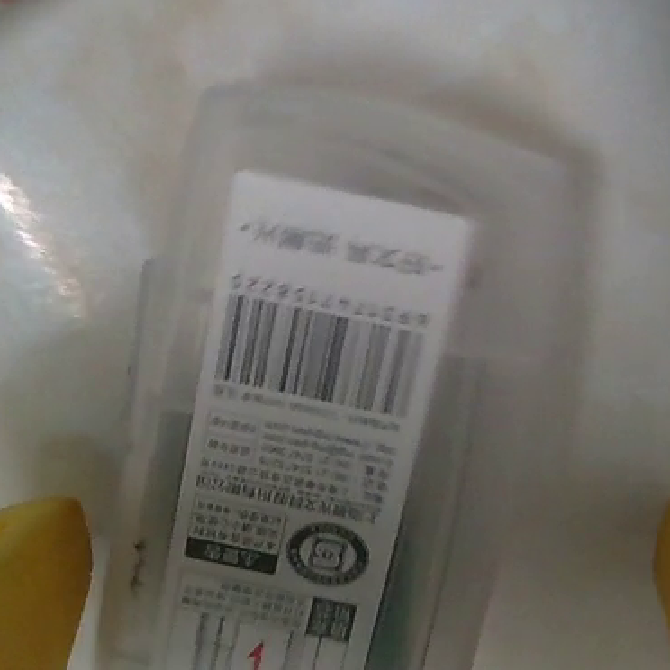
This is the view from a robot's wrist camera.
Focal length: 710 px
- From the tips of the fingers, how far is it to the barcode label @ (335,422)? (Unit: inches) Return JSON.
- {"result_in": 1.0}
